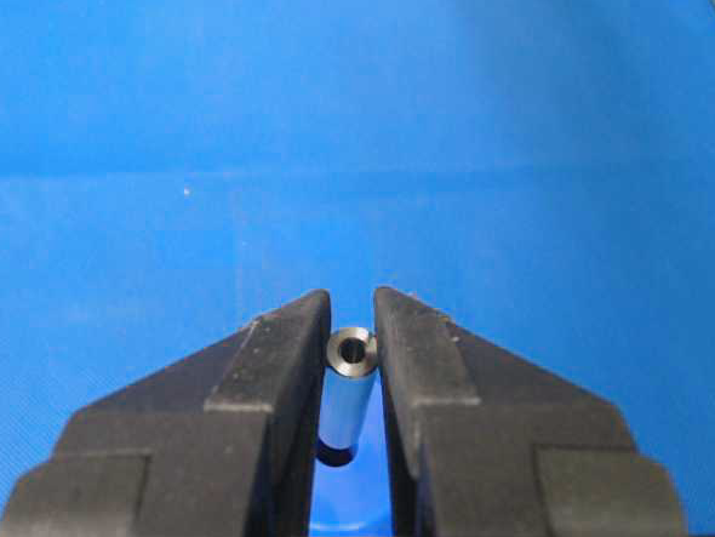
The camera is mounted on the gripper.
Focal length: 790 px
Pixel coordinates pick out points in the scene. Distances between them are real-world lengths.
point (64,270) to point (170,56) straight line	119 millimetres
point (330,284) to point (121,189) straight line	92 millimetres
point (687,344) to point (425,220) straight line	112 millimetres
more distant of point (687,344) / point (170,56)	point (170,56)
